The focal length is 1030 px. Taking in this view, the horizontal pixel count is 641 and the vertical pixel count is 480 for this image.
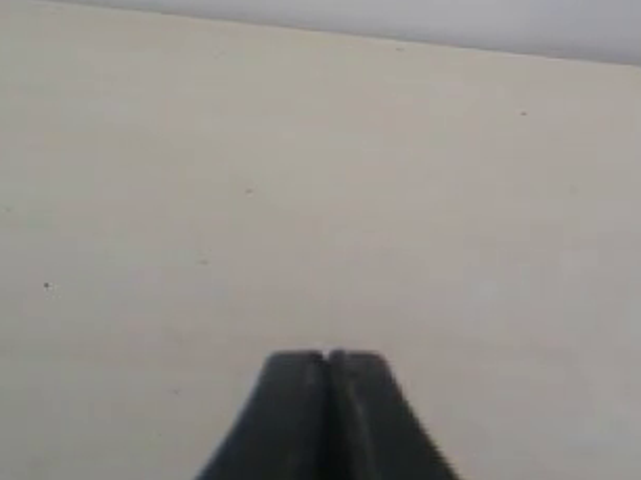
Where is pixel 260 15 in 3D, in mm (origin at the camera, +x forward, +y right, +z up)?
(643, -38, 142)

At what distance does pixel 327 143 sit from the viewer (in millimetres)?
555

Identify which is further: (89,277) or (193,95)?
(193,95)

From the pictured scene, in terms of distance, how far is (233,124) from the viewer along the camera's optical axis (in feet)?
1.807

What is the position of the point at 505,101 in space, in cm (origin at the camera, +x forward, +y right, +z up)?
(63.1, 11.5, 8.5)

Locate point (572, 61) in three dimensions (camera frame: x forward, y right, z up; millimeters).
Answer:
(694, 172, 121)

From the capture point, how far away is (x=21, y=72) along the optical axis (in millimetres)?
548

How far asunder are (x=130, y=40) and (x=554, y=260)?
10.73 inches

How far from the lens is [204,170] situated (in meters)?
0.515

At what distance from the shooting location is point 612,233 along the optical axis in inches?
21.52

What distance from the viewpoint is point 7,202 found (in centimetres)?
46.8

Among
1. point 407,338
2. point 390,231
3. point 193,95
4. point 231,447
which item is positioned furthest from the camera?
point 193,95

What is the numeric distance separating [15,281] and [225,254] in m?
0.092

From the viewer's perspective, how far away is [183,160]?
518 mm

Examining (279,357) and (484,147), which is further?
(484,147)

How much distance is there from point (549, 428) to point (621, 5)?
356mm

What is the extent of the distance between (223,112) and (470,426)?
22.8 centimetres

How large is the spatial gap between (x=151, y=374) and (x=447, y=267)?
6.23 inches

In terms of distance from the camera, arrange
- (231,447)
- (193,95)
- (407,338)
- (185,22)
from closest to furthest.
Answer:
(231,447) < (407,338) < (193,95) < (185,22)

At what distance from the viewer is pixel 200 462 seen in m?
0.384

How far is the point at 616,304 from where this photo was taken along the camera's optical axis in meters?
0.502

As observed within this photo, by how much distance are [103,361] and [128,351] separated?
0.44 inches

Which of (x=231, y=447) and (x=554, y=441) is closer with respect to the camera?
(x=231, y=447)
